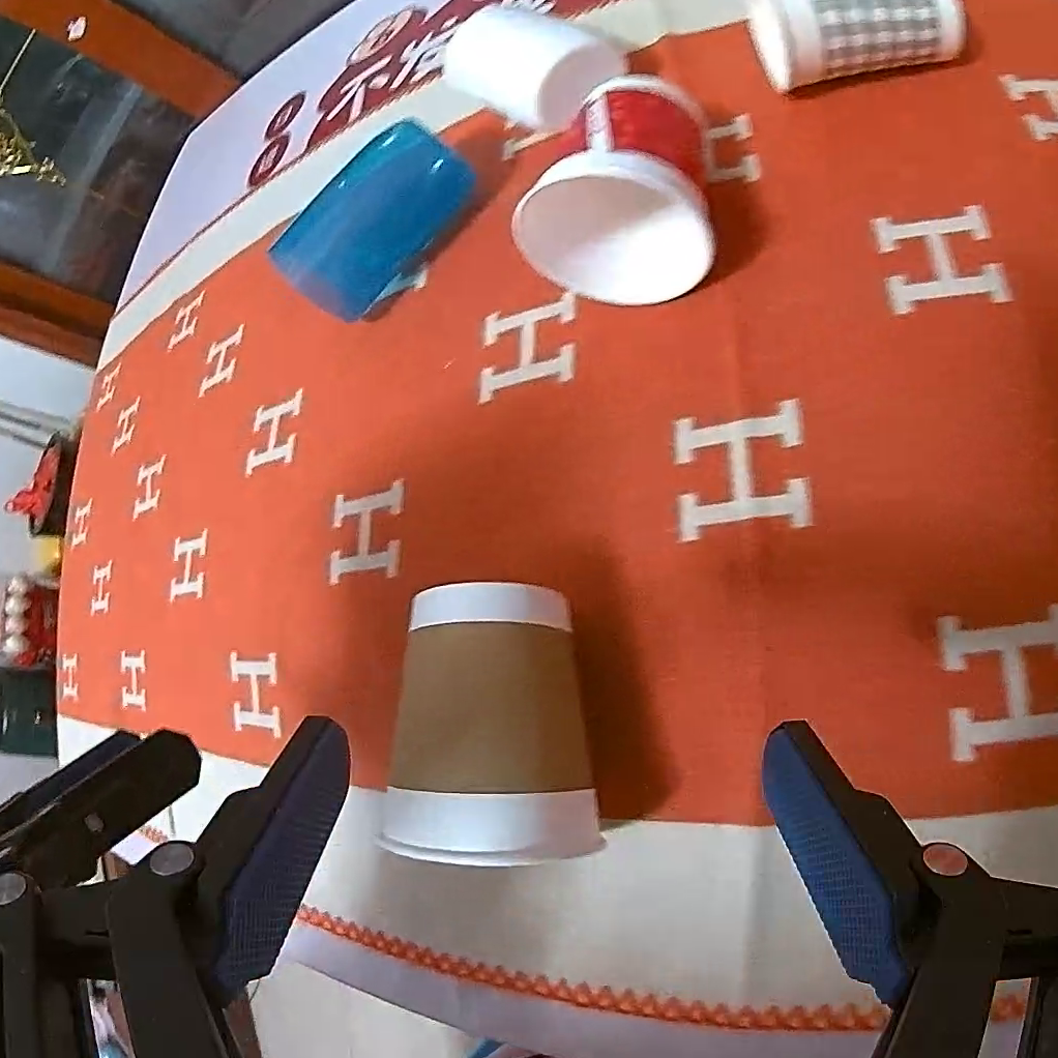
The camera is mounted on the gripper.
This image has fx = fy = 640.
Could a parallel gripper set to 3cm close around the brown paper cup seen at <489, 722>? -> no
Is it the brown paper cup seen at <489, 722> or the white cup seen at <526, 65> that's closer to the camera? -> the brown paper cup
Which one is less deep in the scene, the red cup seen at <623, 188> or the blue cup seen at <372, 219>? -> the red cup
